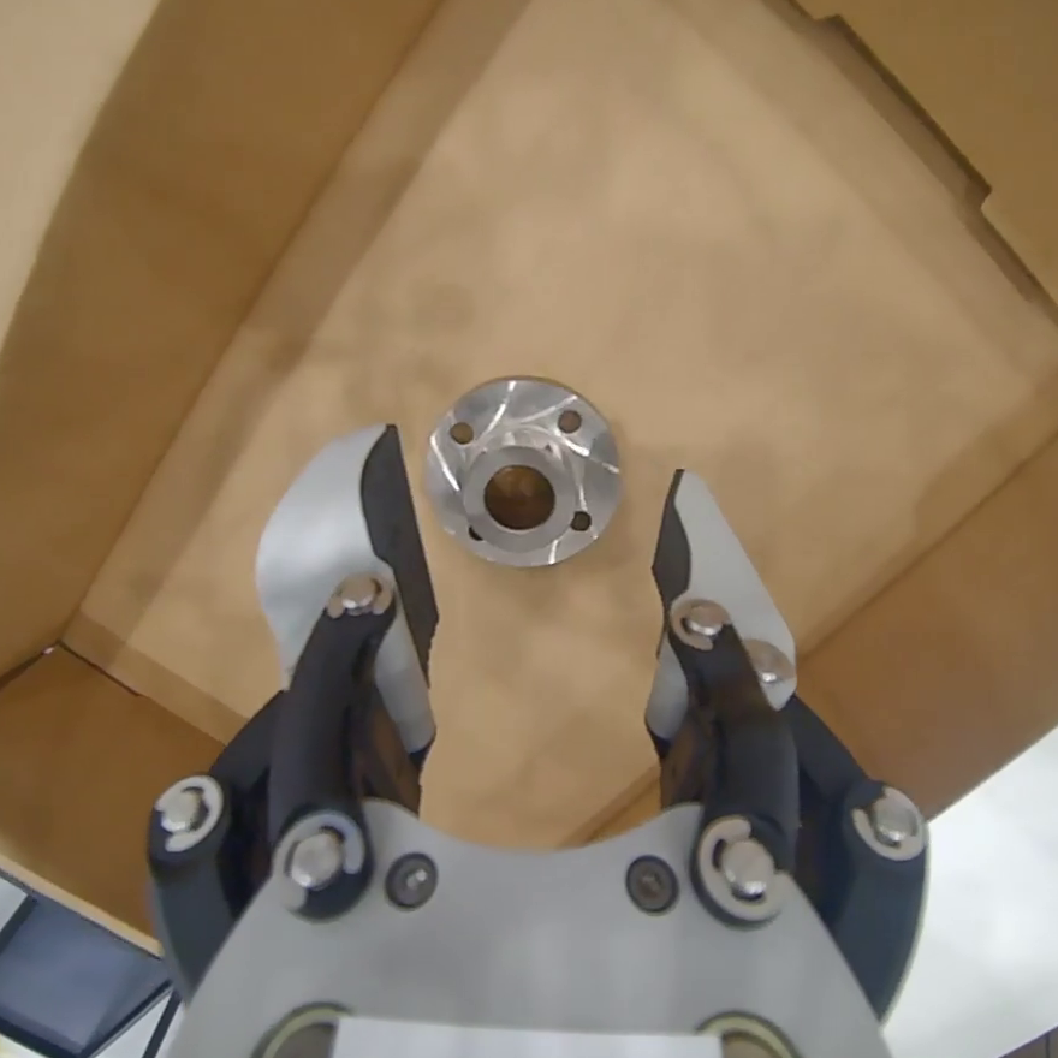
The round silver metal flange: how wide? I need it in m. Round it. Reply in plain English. 0.05 metres
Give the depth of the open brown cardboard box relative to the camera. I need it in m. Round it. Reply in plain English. Roughly 0.14 metres.
